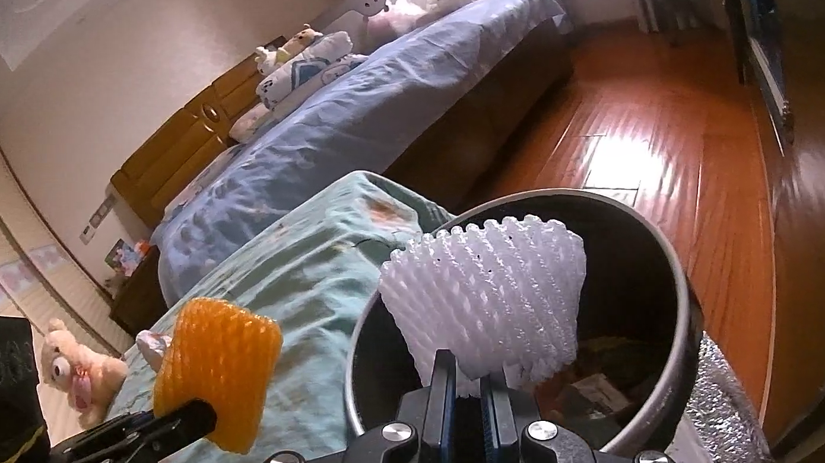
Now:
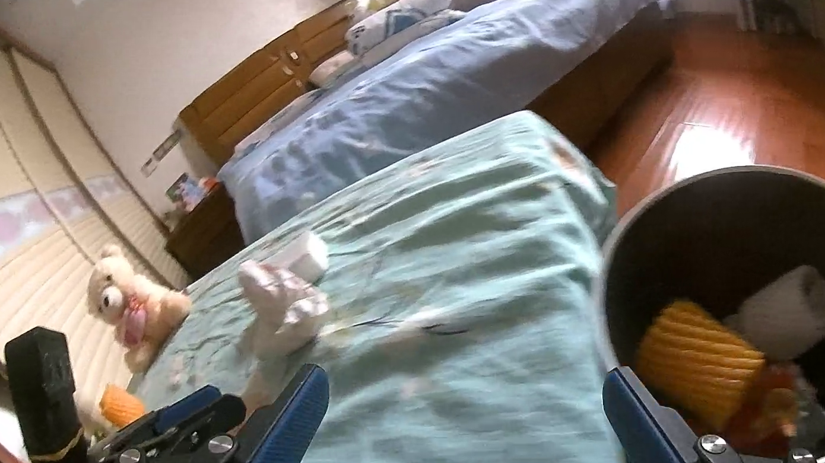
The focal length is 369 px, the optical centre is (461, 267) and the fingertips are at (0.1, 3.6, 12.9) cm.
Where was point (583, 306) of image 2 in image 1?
[335, 349]
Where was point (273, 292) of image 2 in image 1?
[160, 354]
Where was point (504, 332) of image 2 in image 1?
[285, 373]
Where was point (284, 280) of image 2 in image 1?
[166, 344]
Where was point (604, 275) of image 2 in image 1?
[361, 322]
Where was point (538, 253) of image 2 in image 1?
[316, 308]
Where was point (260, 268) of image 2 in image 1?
[151, 336]
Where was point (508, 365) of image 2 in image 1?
[283, 398]
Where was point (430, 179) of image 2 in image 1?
[278, 246]
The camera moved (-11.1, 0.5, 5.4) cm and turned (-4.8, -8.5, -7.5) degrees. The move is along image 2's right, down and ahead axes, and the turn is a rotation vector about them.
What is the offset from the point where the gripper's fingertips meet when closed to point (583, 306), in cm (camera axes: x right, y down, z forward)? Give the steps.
In image 1: (335, 349)
Lens distortion: too large to triangulate
Estimated depth ≈ 17.6 cm
Right of the camera ≈ 6.1 cm
Down from the camera ≈ 1.9 cm
From the fingertips = (right, down, depth) − fingertips = (6.1, 1.9, 17.6) − (0.1, 3.6, 12.9) = (6.0, -1.7, 4.7) cm
Between the fingers? no
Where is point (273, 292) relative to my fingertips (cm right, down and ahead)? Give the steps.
In image 1: (160, 354)
Lens distortion: too large to triangulate
Estimated depth ≈ 23.9 cm
Right of the camera ≈ -13.5 cm
Down from the camera ≈ 1.8 cm
From the fingertips = (right, down, depth) − fingertips = (-13.5, 1.8, 23.9) − (0.1, 3.6, 12.9) = (-13.6, -1.8, 11.0) cm
Between the fingers? no
